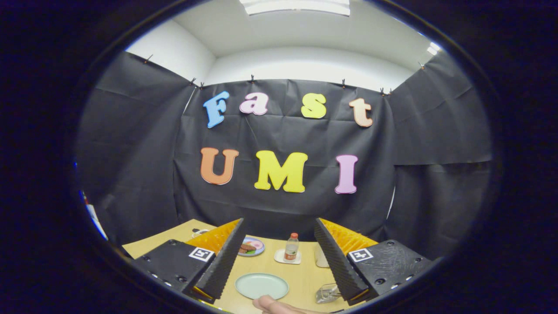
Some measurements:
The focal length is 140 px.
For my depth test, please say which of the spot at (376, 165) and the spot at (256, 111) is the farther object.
spot at (256, 111)
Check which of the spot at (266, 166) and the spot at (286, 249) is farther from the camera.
spot at (266, 166)
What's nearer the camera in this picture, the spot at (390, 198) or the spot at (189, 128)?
spot at (390, 198)
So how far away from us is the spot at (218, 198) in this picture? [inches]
37.3
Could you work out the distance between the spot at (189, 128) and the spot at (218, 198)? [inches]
27.9
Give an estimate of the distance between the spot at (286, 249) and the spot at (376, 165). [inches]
34.4
